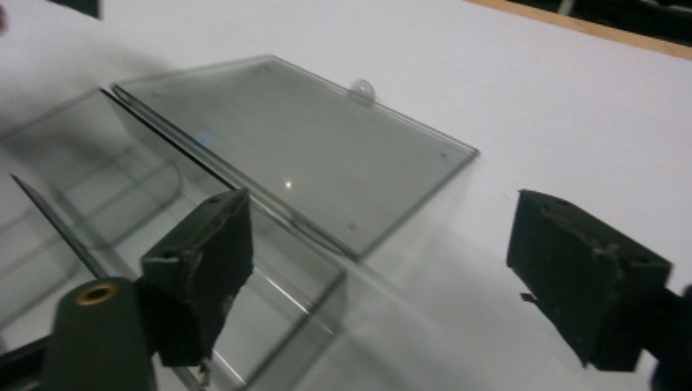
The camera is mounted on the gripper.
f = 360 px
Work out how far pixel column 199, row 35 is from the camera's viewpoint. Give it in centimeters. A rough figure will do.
32 cm

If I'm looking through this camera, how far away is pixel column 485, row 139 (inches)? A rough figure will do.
9 in

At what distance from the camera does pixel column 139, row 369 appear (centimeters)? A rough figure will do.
5 cm

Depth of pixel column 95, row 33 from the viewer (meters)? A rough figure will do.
0.33 m

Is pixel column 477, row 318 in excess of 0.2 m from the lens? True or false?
false

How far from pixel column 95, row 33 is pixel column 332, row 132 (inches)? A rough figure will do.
11 in

